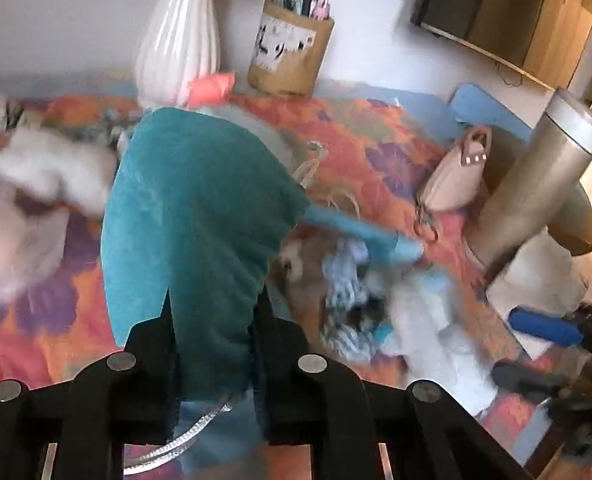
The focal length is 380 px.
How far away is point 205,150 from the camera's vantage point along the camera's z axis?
0.102 metres

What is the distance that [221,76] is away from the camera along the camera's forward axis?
0.322m

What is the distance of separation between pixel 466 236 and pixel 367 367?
0.220m

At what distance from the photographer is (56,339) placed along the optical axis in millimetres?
178

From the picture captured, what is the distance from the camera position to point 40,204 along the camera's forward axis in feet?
0.720

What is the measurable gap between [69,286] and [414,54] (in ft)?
2.326

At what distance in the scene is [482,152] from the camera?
0.392 metres

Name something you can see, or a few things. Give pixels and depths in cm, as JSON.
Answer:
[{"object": "white fluffy toy", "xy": [53, 167], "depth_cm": 21.3}, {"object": "teal plush cloth", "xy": [194, 214], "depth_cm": 9.5}, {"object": "gold tumbler", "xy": [536, 184], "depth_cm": 30.3}, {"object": "pen holder", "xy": [290, 48], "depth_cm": 42.5}, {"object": "pink handbag", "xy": [454, 170], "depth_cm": 36.9}]

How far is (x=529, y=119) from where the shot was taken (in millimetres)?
1205

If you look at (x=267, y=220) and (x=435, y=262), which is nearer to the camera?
(x=267, y=220)

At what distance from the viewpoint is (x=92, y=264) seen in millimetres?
220

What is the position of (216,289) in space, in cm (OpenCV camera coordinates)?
(-2.0, 1.3, 9.3)

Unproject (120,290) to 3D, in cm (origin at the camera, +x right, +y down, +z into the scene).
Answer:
(-5.6, 1.8, 11.3)

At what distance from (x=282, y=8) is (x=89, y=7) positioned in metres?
0.235

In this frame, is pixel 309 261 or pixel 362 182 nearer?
pixel 309 261

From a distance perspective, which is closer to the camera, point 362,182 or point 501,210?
point 501,210

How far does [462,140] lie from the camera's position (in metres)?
0.363

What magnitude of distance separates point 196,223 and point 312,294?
0.539ft
